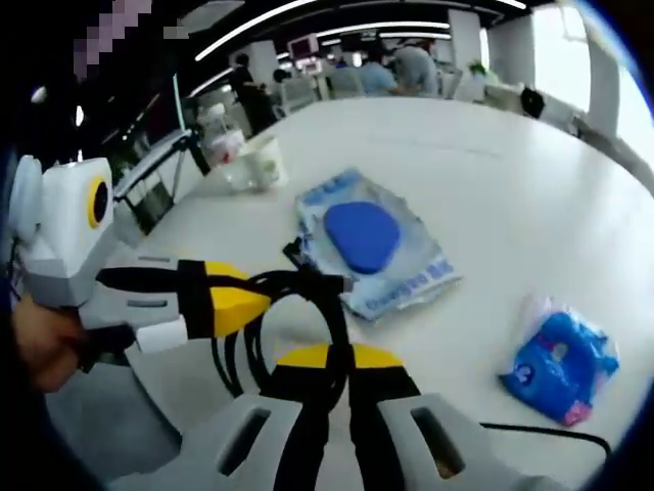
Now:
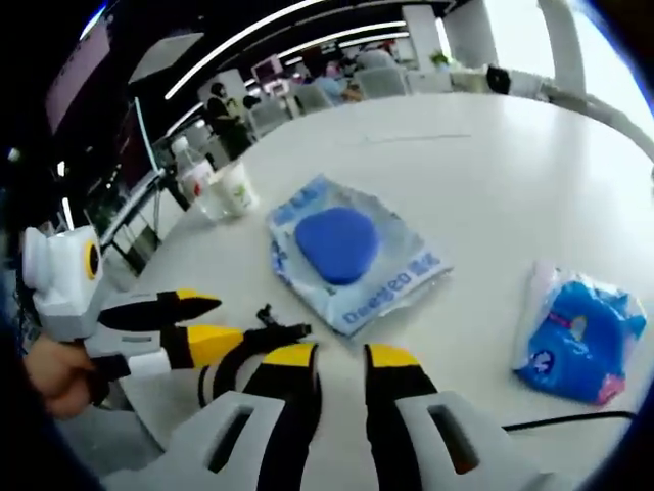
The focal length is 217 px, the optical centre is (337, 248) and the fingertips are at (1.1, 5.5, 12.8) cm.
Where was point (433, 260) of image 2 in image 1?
[448, 268]
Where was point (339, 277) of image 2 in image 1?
[363, 267]
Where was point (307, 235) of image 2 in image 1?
[335, 222]
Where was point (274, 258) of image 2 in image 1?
[300, 237]
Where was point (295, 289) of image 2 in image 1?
[320, 271]
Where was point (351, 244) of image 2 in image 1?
[376, 239]
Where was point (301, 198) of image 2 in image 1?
[333, 186]
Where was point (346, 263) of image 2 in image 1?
[371, 255]
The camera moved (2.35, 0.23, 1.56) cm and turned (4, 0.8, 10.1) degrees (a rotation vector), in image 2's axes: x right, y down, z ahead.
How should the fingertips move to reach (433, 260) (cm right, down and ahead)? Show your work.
Match in image 1: (448, 268)
Lens distortion: too large to triangulate
Depth by eye ≈ 16.2 cm
Right of the camera ≈ 7.7 cm
Down from the camera ≈ 1.0 cm
Offset = (right, down, depth) - fingertips = (7.7, 1.0, 16.2) - (1.1, 5.5, 12.8) = (6.6, -4.5, 3.4) cm
Between the fingers? no
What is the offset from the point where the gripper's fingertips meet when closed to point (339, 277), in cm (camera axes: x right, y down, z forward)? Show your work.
Match in image 1: (363, 267)
Lens distortion: small
With the camera's turn undone = (363, 267) rotated by (-4, -0.8, -10.1) degrees = (364, 278)
Parallax in x = 364 - 339 = 25 px
Pixels from centre = 364 - 337 = 27 px
Depth = (focal length * move right - pixels from centre * move ahead) / parallax = (217 * 2.35 - 27 * 1.56) / 25 = (509.95 - 42.12) / 25 = 467.83 / 25 = 18.7 cm
Right of the camera = (x - centre x) * depth / focal length = (339 - 337) * 18.7 / 217 = 0.2 cm
Down from the camera = (y - centre y) * depth / focal length = (277 - 248) * 18.7 / 217 = 2.5 cm
Offset = (right, down, depth) - fingertips = (0.2, 2.5, 18.7) - (1.1, 5.5, 12.8) = (-0.9, -3.0, 5.9) cm
Between the fingers? no
